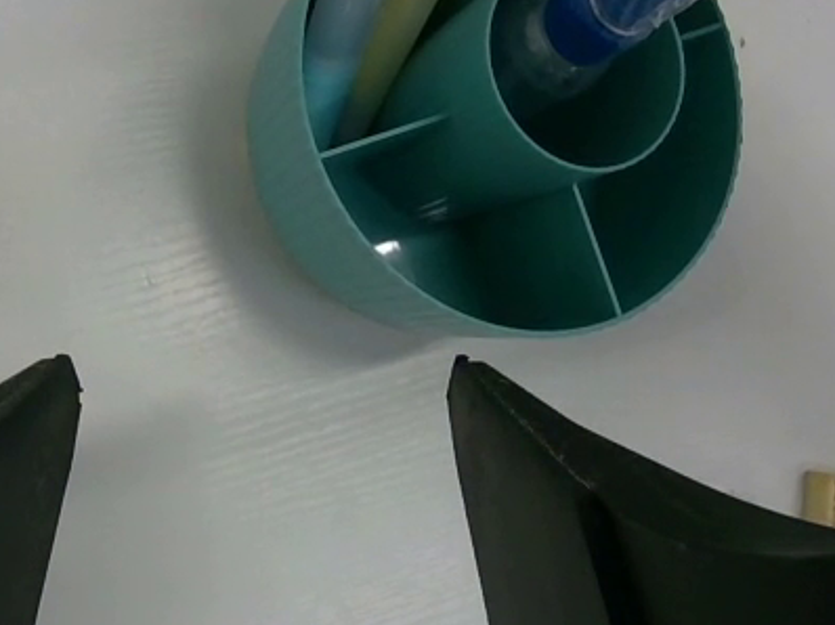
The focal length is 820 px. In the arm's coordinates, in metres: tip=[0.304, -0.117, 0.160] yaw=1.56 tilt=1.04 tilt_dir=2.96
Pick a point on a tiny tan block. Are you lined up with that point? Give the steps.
Tiny tan block: at (831, 496)
Where the gripper would land if lowered straight down: (162, 386)
Gap right in the picture ≈ 0.297 m
Gap up in the picture ≈ -0.051 m
Picture right, in the arm's axes = (cos(yaw), sin(yaw)) = (cos(1.56), sin(1.56)) = (0.011, 1.000)
Picture up, in the arm's axes = (-sin(yaw), cos(yaw)) = (-1.000, 0.011)
Move = gap right × picture right + gap up × picture up = 0.297 × (0.011, 1.000) + (-0.051) × (-1.000, 0.011) = (0.054, 0.296) m
Goal = tip + move = (0.304, -0.117) + (0.054, 0.296) = (0.358, 0.179) m
Distance to move = √(0.054² + 0.296²) = 0.301 m
Lined up (within 0.02 m)? 0.301 ≥ 0.02, so no
